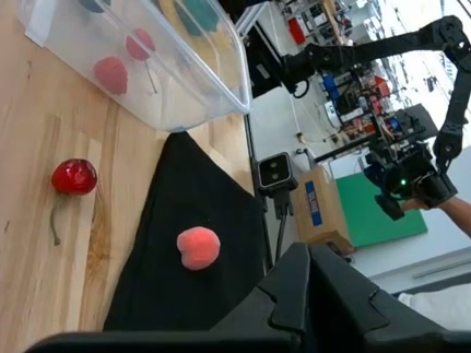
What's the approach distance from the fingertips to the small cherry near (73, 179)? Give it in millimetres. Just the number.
95
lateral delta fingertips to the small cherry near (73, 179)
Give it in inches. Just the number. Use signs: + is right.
-5.1
